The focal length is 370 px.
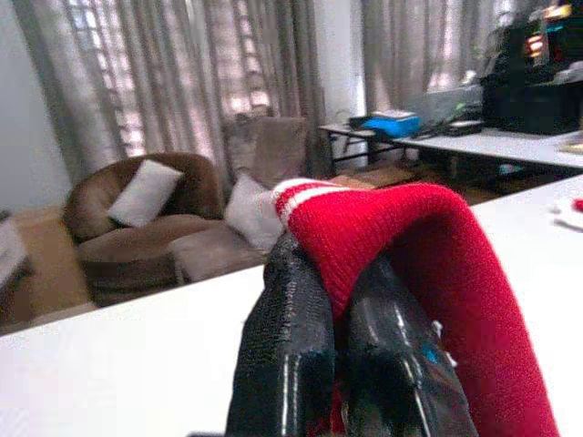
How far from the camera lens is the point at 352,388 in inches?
2.48

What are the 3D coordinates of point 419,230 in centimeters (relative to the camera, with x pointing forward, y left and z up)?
(7.9, -2.7, -0.3)

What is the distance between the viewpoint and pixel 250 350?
60 mm

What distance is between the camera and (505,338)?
3.06 inches

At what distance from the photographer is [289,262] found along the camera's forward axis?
7.1 cm

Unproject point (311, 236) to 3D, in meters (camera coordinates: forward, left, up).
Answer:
(0.070, -0.004, -0.003)

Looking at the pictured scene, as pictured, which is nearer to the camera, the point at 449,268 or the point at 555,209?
the point at 449,268

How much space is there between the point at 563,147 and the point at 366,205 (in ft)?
4.222

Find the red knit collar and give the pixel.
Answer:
(383, 228)

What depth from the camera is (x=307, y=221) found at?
7.2cm

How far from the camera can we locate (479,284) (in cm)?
7.8

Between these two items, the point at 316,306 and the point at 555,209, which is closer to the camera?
the point at 316,306

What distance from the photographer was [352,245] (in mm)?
66

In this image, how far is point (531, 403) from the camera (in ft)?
0.257

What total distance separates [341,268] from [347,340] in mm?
12
